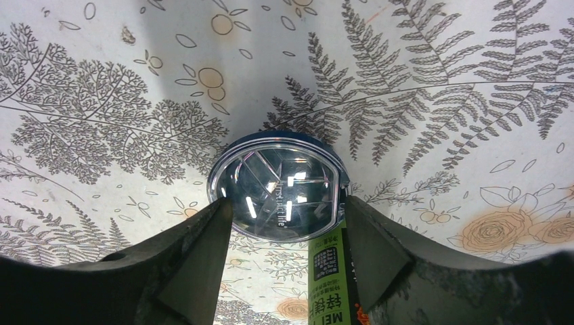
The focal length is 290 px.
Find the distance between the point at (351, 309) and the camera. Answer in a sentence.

The distance between the lens and the point at (351, 309) is 5.3 inches.

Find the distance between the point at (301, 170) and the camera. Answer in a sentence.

The distance between the lens and the point at (301, 170) is 5.7 inches.

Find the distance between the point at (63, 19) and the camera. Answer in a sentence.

The distance between the lens and the point at (63, 19) is 4.7 inches.

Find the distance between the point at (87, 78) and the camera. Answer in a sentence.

The distance between the lens and the point at (87, 78) is 5.3 inches.

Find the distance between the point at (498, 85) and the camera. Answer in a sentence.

The distance between the lens and the point at (498, 85) is 5.0 inches.

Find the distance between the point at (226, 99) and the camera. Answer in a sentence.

The distance between the lens and the point at (226, 99) is 5.5 inches.

